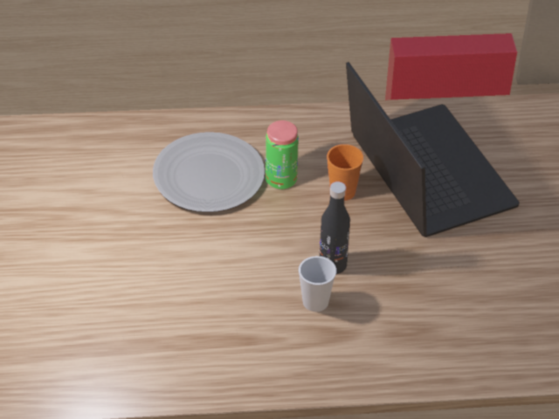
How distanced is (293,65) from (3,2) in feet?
3.517

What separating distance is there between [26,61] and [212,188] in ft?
6.237

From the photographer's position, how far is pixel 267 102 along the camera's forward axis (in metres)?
4.749

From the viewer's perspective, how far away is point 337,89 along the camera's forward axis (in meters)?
4.799

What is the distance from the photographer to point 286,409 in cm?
277.1

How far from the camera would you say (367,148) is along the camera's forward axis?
10.578 feet

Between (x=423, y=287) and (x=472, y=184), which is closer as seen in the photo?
(x=423, y=287)

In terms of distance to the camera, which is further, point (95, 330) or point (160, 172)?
point (160, 172)

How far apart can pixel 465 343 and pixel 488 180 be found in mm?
458

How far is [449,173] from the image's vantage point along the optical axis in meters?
3.199

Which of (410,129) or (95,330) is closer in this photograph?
(95,330)

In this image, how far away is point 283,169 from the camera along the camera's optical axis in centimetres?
312.4

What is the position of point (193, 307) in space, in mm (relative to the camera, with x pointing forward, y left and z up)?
(2940, 176, -201)

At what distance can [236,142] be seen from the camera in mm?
3250

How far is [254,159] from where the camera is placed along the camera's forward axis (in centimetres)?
321.5

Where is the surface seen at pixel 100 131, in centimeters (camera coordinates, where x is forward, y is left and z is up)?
(329.3, 40.9, 17.9)

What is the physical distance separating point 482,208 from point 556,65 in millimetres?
1776
